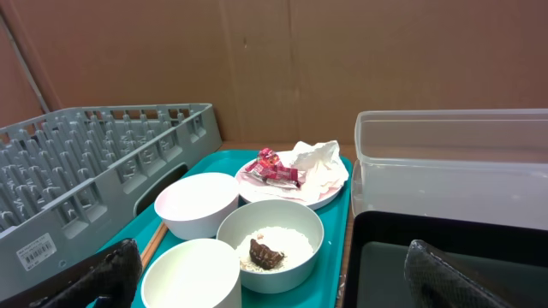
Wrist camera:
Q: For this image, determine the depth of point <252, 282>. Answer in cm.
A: roughly 28.5 centimeters
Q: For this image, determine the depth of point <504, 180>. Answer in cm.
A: roughly 29.5 centimeters
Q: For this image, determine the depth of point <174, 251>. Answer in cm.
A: roughly 25.0 centimeters
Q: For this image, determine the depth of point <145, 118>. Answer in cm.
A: roughly 73.7 centimeters
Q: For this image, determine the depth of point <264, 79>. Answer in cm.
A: roughly 61.4 centimeters
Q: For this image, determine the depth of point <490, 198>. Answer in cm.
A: roughly 31.7 centimeters
